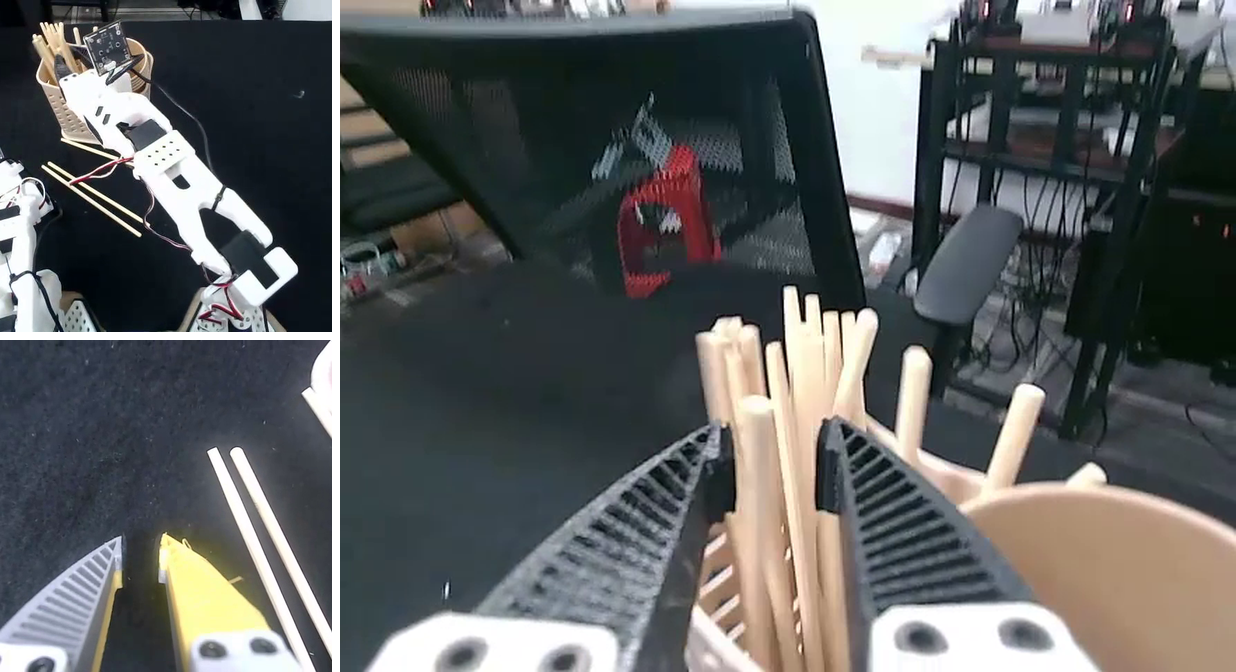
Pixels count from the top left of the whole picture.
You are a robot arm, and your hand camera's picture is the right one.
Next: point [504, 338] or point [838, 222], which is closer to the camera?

point [838, 222]

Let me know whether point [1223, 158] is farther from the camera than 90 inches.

no

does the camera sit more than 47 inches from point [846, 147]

yes

